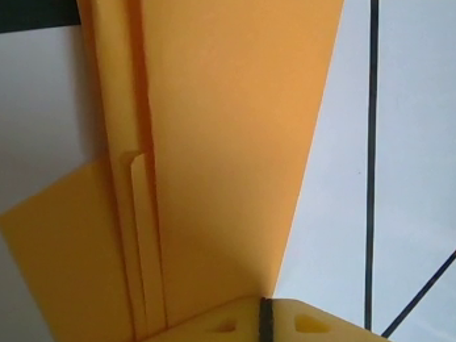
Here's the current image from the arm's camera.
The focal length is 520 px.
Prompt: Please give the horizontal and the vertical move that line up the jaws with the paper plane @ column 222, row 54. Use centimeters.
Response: left 0.7, up 4.9

